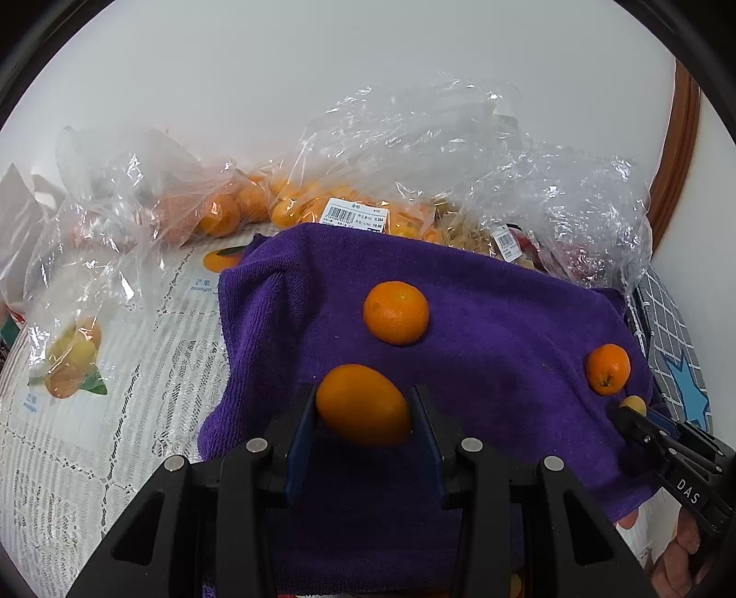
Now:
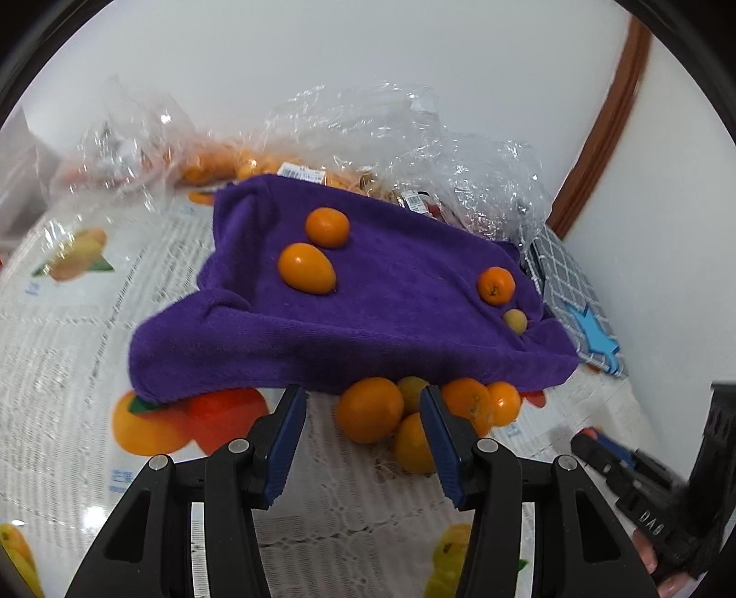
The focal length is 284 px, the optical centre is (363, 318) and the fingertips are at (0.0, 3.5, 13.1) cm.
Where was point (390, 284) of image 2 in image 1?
[483, 398]
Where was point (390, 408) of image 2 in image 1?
out of view
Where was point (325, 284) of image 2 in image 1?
[392, 429]
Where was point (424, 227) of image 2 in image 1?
[522, 284]
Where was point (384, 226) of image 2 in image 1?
[472, 286]
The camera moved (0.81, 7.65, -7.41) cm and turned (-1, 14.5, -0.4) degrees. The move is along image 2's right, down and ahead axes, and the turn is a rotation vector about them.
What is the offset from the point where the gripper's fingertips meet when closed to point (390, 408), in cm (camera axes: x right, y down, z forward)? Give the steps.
In image 1: out of view, so can't triangulate
Estimated depth: about 13.2 cm
Right of the camera = (x - centre x) * depth / focal length = (390 - 363) * 13.2 / 284 = 1.3 cm
Down from the camera = (y - centre y) * depth / focal length = (408 - 318) * 13.2 / 284 = 4.2 cm
From the fingertips = (right, down, depth) - fingertips = (1.3, 4.2, 13.2) - (0.0, 3.5, 13.1) = (1.3, 0.7, 0.1) cm
If I closed now, would that point be between the fingertips? yes
